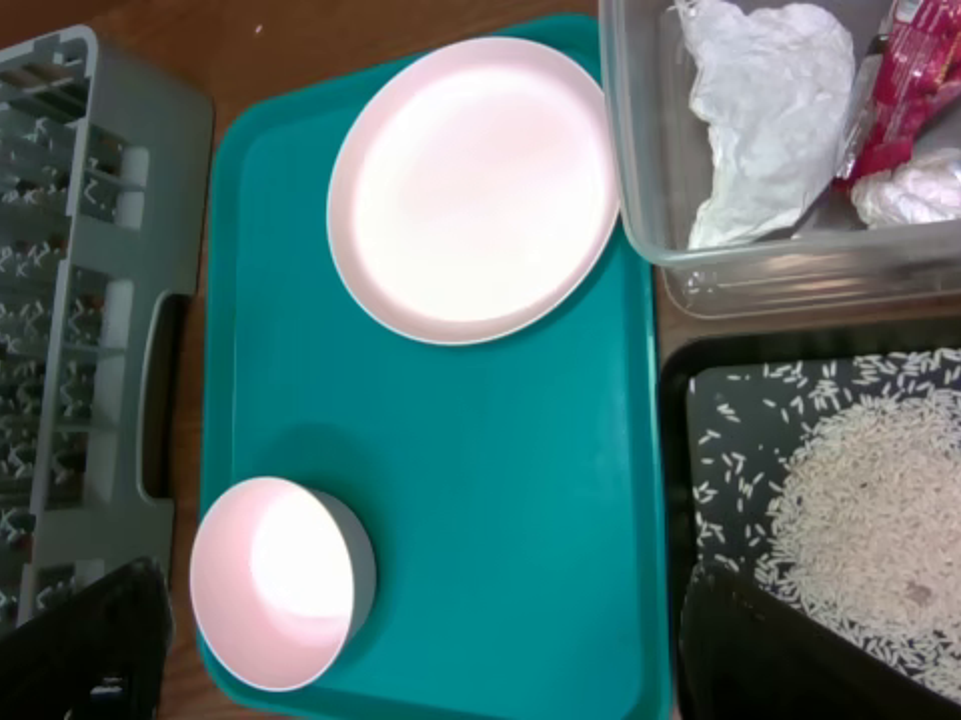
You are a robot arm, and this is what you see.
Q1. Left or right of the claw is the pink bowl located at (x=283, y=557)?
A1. Left, that's it.

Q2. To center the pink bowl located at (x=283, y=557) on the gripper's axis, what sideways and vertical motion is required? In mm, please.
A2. Shift 92 millimeters left and 221 millimeters down.

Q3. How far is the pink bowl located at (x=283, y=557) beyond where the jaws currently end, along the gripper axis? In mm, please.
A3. Something like 256 millimeters.

